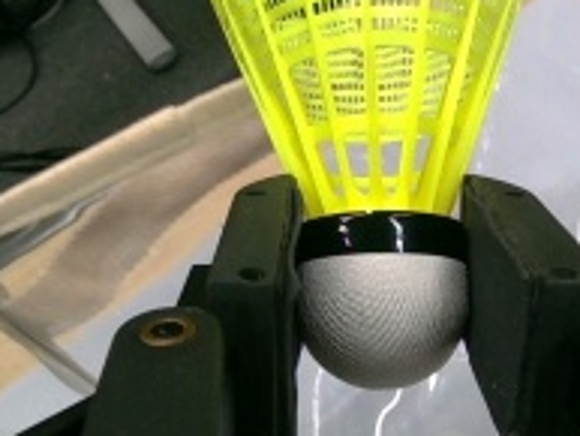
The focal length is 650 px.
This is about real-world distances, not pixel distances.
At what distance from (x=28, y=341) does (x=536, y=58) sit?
1.109 feet

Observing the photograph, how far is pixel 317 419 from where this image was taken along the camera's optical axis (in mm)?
328

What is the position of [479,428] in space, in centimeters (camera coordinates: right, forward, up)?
(9.1, 30.3, -10.1)

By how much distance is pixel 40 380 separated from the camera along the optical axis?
1.251ft

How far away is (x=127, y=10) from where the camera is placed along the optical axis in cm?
155.2

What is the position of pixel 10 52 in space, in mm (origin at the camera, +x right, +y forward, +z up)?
(-675, 1641, 401)

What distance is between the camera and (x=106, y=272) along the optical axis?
21.4 cm

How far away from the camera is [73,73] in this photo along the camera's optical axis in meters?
1.547

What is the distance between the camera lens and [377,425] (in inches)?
12.51

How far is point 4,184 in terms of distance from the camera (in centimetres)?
143.4

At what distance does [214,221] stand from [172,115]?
0.811 ft

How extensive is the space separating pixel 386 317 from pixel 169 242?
33.9 cm

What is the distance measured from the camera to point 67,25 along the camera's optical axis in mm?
1638

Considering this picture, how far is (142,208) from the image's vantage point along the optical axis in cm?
22.3

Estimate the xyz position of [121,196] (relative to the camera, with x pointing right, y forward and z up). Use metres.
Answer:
(-0.054, 0.216, 0.007)

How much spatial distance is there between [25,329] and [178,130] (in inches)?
3.27
